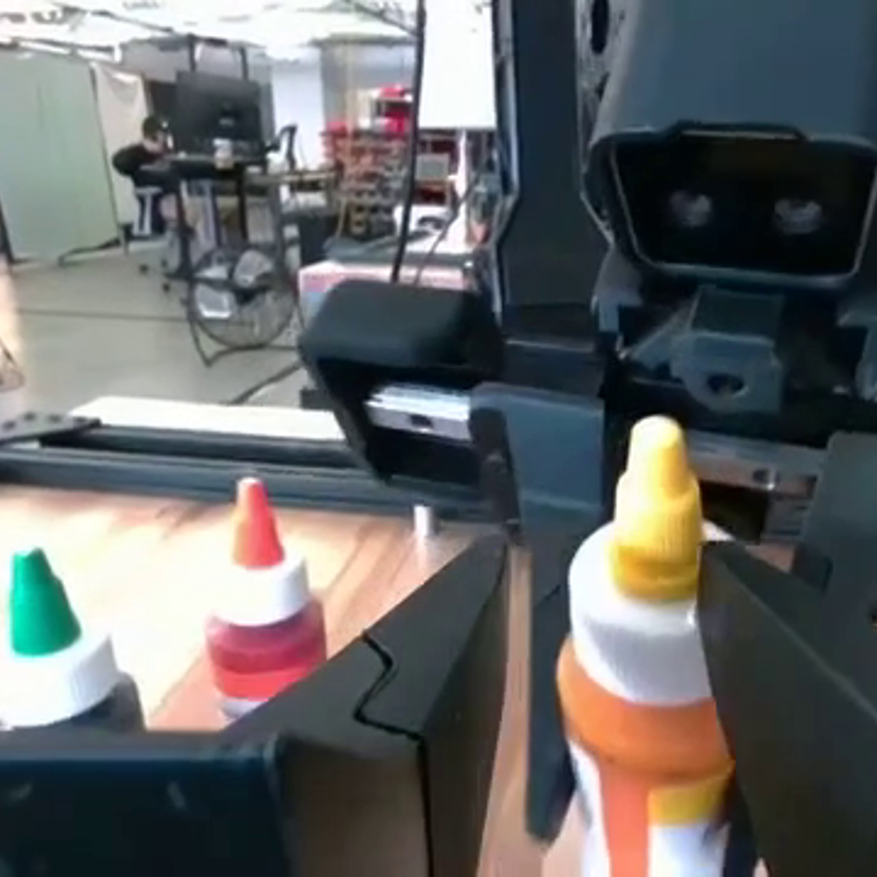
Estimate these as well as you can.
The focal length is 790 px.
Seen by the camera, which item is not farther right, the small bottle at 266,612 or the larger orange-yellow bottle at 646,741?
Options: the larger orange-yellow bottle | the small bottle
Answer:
the small bottle
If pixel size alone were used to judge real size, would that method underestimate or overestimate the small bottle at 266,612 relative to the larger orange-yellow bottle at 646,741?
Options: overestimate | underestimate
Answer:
underestimate
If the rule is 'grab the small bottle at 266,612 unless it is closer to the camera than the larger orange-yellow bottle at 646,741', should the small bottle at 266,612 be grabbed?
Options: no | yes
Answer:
yes
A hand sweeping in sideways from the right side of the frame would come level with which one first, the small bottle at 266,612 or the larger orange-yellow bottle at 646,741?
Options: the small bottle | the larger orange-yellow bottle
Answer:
the larger orange-yellow bottle
